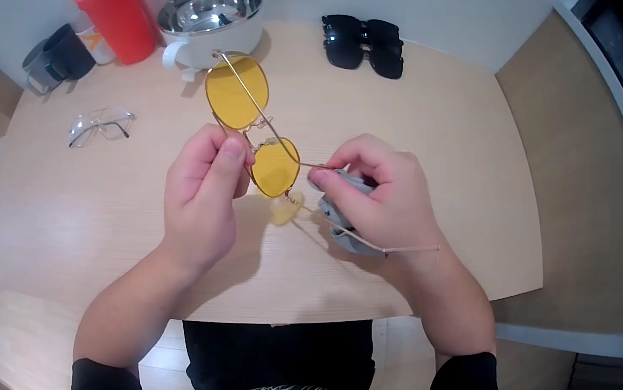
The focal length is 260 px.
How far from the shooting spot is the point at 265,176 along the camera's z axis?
327mm

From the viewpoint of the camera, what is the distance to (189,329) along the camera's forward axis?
466 millimetres

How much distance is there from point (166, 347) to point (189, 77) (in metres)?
1.06

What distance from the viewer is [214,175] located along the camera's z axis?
17.2 centimetres

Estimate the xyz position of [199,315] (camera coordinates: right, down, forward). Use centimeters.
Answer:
(-13.0, 13.9, 26.3)

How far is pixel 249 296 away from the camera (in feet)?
0.92

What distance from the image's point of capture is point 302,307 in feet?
0.93

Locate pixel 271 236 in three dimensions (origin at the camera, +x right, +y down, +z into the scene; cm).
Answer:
(-4.8, 4.9, 30.5)

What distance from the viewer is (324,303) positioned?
292 mm

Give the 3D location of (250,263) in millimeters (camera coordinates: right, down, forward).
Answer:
(-70, 79, 292)

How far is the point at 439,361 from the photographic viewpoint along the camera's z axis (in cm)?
27.4

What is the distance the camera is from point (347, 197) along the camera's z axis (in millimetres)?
209

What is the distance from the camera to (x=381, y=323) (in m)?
1.11
